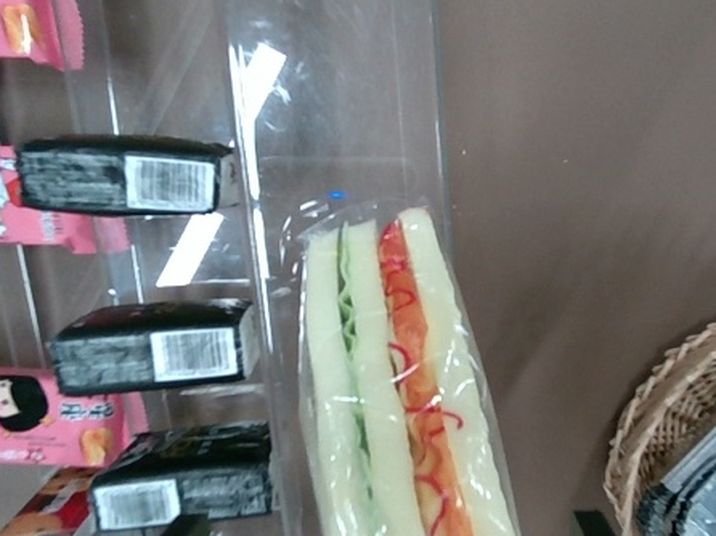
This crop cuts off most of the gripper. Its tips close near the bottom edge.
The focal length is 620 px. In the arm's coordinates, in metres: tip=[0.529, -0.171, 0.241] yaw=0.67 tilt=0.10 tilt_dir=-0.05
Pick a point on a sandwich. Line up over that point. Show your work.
Sandwich: at (405, 450)
Spot straight below the gripper: (396, 478)
Gap right in the image ≈ 0.003 m
Gap up in the image ≈ 0.005 m
Image right, in the arm's axes = (cos(yaw), sin(yaw)) = (cos(0.67), sin(0.67)) = (0.784, 0.621)
Image up, in the arm's axes = (-sin(yaw), cos(yaw)) = (-0.621, 0.784)
Move = gap right * image right + gap up * image up = 0.003 * (0.784, 0.621) + 0.005 * (-0.621, 0.784) = (-0.001, 0.006) m
Goal = tip + move = (0.529, -0.171) + (-0.001, 0.006) = (0.528, -0.165) m
Length of the move = sqrt((-0.001)^2 + 0.006^2) = 0.006 m
Lined up to begin with (within 0.02 m)? 0.006 < 0.02, so yes
